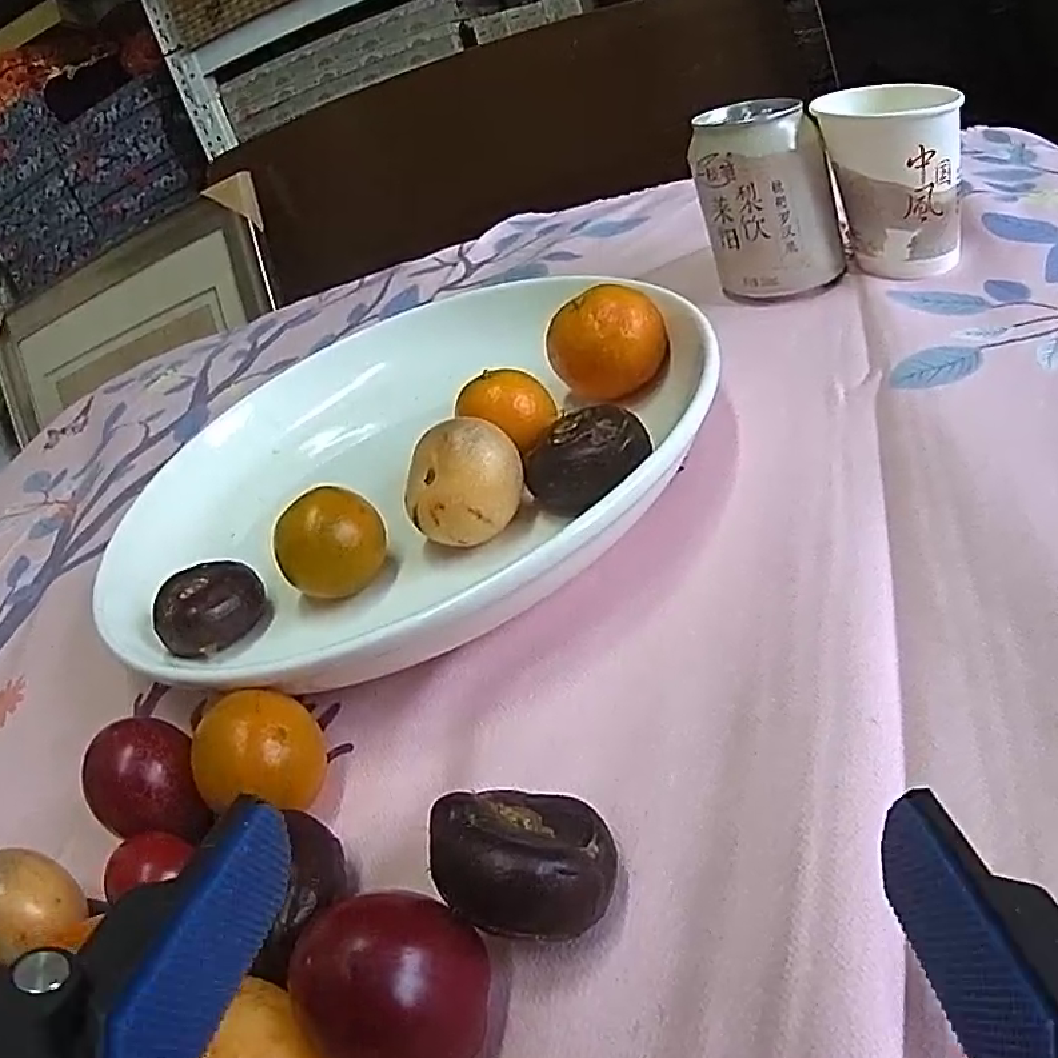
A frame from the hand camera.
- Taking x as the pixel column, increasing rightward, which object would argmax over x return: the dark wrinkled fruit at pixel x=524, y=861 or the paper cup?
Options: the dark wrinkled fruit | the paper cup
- the paper cup
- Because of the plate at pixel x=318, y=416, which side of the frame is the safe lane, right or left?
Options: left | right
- right
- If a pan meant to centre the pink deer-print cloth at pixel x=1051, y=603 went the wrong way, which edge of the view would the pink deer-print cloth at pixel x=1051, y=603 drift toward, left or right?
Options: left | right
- right
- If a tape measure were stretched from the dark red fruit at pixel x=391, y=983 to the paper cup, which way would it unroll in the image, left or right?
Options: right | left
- right
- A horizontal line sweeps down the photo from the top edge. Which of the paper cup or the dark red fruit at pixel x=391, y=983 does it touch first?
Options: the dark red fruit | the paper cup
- the paper cup
